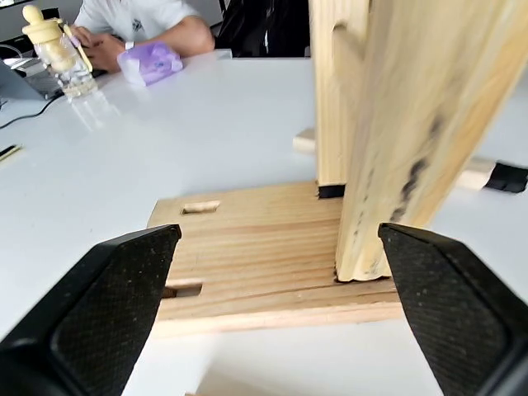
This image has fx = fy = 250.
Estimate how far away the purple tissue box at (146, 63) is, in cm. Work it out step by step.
True size ≈ 13.2 cm
Opposite edges: (124, 74), (173, 51)
Size in pixels = sqrt((173 - 124)^2 + (74 - 51)^2) = 54 px
Depth = focal length * true size / size in pixels = 250 * 13.2 / 54 = 61.1 cm
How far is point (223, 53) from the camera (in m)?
0.720
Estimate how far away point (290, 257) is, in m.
0.191
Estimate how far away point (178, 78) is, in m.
0.619
